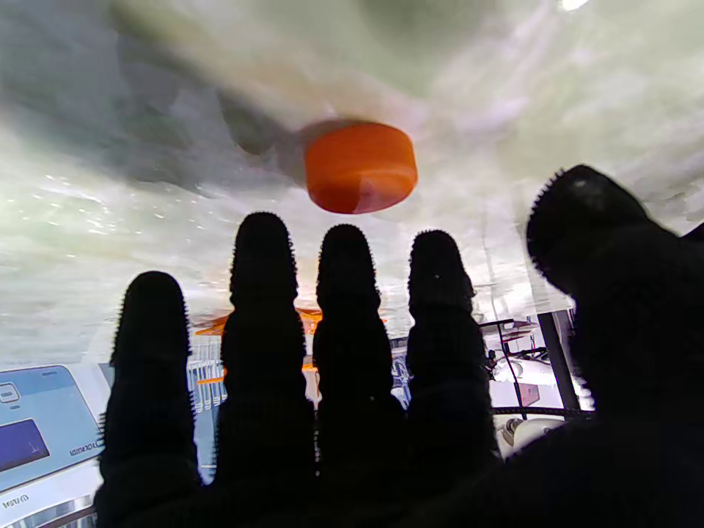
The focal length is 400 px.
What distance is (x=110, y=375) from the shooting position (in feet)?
2.576

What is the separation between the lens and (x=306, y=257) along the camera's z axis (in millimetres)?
222

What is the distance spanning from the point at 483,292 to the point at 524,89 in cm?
34.2

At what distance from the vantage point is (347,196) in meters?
0.121

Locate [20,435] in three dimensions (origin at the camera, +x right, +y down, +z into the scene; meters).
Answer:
(-0.500, 0.259, 0.595)

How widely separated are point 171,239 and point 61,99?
8.8 centimetres

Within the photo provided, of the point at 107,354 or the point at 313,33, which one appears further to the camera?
the point at 107,354

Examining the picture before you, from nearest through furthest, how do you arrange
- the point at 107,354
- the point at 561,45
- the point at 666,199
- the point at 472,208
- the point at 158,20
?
the point at 158,20, the point at 561,45, the point at 472,208, the point at 666,199, the point at 107,354

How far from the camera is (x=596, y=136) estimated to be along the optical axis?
0.135 metres

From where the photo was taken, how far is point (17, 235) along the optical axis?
0.145m

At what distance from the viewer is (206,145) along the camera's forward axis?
0.109 metres

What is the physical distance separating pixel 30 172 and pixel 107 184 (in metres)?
0.019

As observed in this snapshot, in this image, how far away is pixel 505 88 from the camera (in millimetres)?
104

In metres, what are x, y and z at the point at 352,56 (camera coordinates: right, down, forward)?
(0.000, -0.045, 0.086)

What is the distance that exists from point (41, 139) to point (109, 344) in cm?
38.5

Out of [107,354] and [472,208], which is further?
[107,354]

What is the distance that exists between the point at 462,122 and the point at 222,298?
22.4 centimetres

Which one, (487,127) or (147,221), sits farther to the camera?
(147,221)

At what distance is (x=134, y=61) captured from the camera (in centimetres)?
7.9

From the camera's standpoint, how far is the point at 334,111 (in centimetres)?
10.3

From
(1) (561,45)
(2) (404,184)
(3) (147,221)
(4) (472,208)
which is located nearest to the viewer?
(1) (561,45)

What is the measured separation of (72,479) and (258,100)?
0.807 metres

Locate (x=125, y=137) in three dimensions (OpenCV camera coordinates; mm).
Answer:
(-57, -32, 101)
